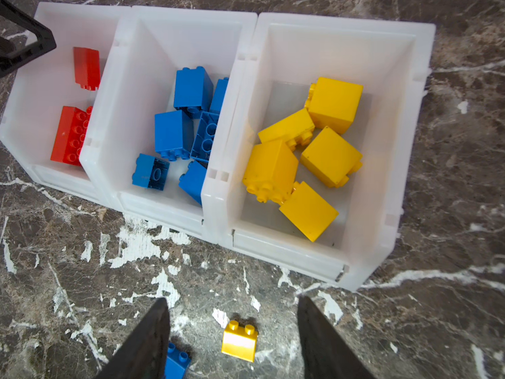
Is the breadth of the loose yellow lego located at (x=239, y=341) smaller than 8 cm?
yes

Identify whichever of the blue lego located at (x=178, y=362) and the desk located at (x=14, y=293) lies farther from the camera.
desk

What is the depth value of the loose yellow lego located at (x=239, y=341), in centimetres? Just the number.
21.4

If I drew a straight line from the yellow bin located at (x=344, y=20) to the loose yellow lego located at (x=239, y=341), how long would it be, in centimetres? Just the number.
26.3

